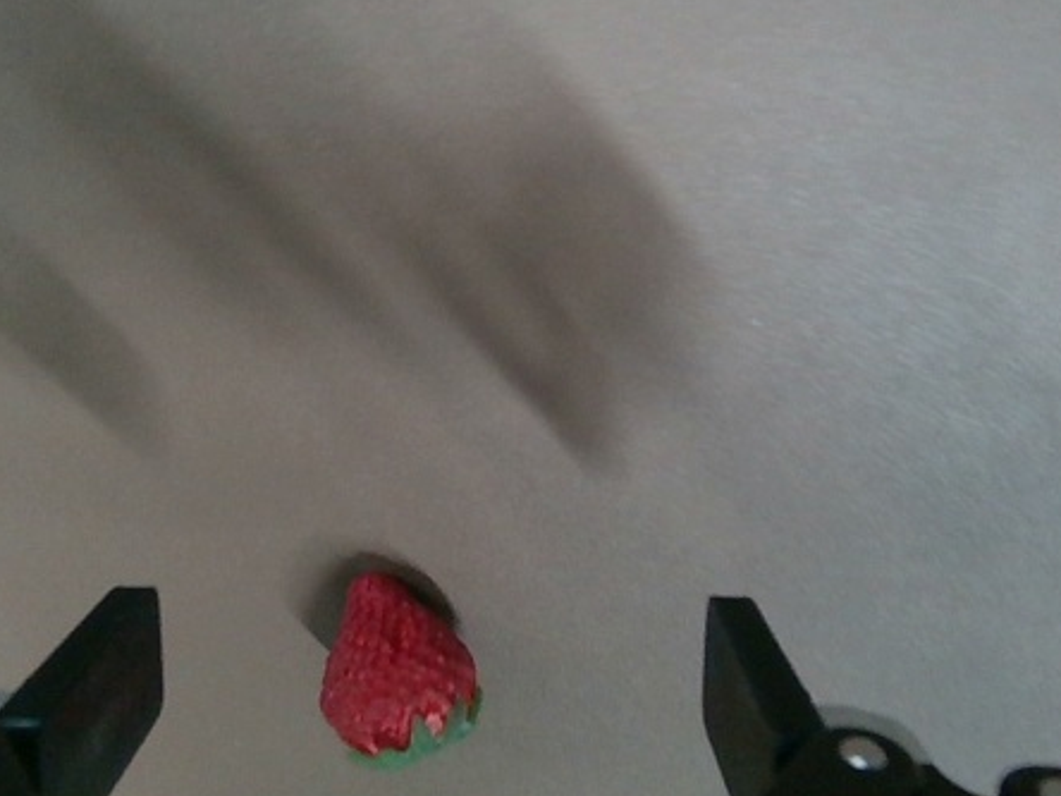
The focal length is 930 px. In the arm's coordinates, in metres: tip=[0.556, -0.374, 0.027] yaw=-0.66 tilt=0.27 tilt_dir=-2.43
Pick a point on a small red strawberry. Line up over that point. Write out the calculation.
Small red strawberry: at (397, 692)
Where the gripper would land: (451, 540)
Gap right in the picture ≈ -0.009 m
Gap up in the picture ≈ -0.024 m
Picture right, in the arm's axes = (cos(yaw), sin(yaw)) = (cos(-0.66), sin(-0.66)) = (0.790, -0.613)
Picture up, in the arm's axes = (-sin(yaw), cos(yaw)) = (0.613, 0.790)
Move = gap right × picture right + gap up × picture up = -0.009 × (0.790, -0.613) + (-0.024) × (0.613, 0.790) = (-0.022, -0.013) m
Goal = tip + move = (0.556, -0.374) + (-0.022, -0.013) = (0.534, -0.387) m
Length of the move = √((-0.022)² + (-0.013)²) = 0.026 m
Already lined up (within 0.02 m)? 0.026 ≥ 0.02, so no
